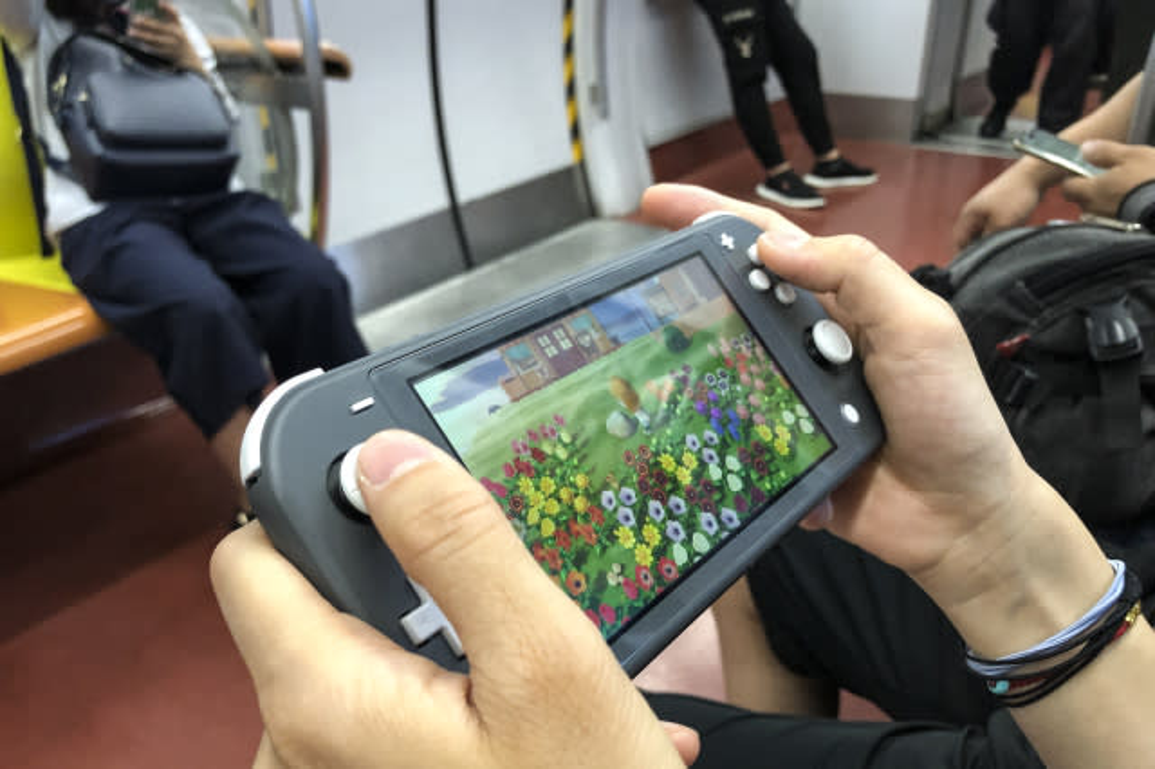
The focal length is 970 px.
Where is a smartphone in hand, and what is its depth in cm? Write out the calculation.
Location: (1054, 152)
Edge pixels: (1020, 136), (1101, 172)
Span in the image = √((1101 − 1020)² + (172 − 136)²) = 89 px
Real span ≈ 11.0 cm
Depth = focal length × real span ÷ span in the image = 970 × 11.0 ÷ 89 = 119.9 cm
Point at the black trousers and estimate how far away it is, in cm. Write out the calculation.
Location: (215, 296)
Edge pixels: (64, 235), (363, 354)
Span in the image = √((363 − 64)² + (354 − 235)²) = 322 px
Real span ≈ 45.7 cm
Depth = focal length × real span ÷ span in the image = 970 × 45.7 ÷ 322 = 137.7 cm
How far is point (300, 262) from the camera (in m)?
1.457
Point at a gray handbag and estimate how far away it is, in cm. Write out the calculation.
Location: (138, 121)
Edge pixels: (49, 64), (228, 181)
Span in the image = √((228 − 49)² + (181 − 64)²) = 214 px
Real span ≈ 29.0 cm
Depth = focal length × real span ÷ span in the image = 970 × 29.0 ÷ 214 = 131.4 cm
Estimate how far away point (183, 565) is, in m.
1.466
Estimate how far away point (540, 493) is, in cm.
62.9
